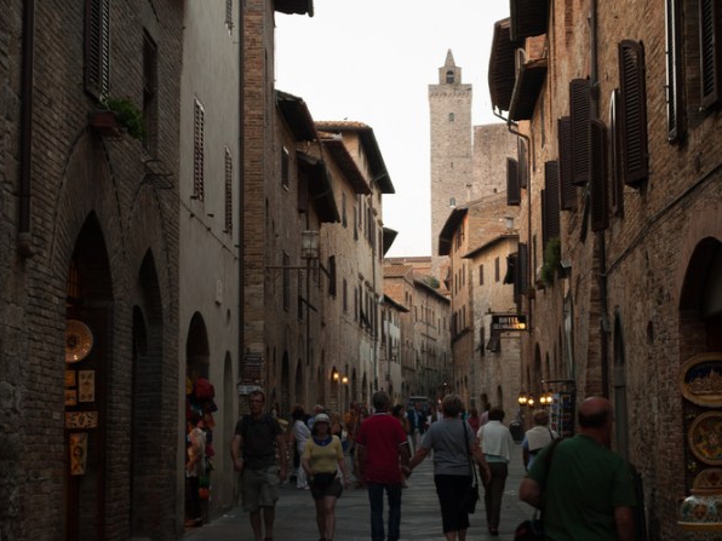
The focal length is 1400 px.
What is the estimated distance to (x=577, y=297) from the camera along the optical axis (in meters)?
22.1

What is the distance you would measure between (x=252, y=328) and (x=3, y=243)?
15.7m

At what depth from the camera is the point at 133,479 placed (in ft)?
49.9

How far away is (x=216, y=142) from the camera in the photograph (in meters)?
20.0

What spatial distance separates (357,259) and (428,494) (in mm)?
24021

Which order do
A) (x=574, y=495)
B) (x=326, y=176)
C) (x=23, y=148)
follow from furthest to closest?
(x=326, y=176)
(x=23, y=148)
(x=574, y=495)

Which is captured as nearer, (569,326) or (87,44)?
(87,44)

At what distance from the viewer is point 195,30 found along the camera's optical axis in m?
18.2

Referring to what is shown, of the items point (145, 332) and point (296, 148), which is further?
point (296, 148)

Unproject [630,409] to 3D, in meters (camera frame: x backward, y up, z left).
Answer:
(-16.70, -1.66, -3.21)

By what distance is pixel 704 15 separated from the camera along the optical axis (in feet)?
39.7

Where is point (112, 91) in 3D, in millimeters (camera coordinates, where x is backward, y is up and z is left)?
(-13289, 1695, 2353)

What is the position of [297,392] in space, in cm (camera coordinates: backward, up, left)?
(-3223, -280, 146)

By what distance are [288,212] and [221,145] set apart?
10.2 metres

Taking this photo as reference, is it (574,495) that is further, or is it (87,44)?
(87,44)

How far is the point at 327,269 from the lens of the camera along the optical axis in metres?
39.3

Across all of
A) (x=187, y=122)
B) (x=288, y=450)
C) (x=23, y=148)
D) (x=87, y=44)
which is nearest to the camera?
(x=23, y=148)

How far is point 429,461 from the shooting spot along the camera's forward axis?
4212 cm

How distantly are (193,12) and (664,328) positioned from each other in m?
7.70

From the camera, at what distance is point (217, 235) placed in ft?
65.9

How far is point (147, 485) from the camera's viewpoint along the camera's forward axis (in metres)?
15.2

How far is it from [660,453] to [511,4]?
14552 millimetres

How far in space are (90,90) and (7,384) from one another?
335 cm
